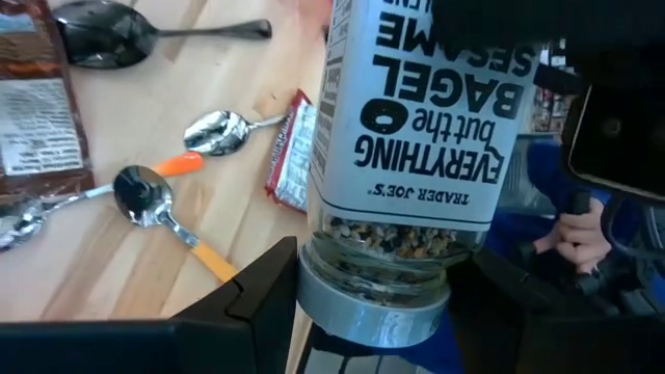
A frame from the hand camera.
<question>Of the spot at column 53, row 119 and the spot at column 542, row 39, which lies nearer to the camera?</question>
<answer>the spot at column 542, row 39</answer>
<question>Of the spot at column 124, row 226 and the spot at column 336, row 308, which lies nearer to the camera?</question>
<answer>the spot at column 336, row 308</answer>
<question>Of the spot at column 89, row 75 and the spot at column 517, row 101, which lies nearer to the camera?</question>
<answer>the spot at column 517, row 101</answer>
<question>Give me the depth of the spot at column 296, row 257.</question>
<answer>approx. 9.5cm</answer>
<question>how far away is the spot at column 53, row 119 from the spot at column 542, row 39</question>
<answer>approx. 27.5cm</answer>
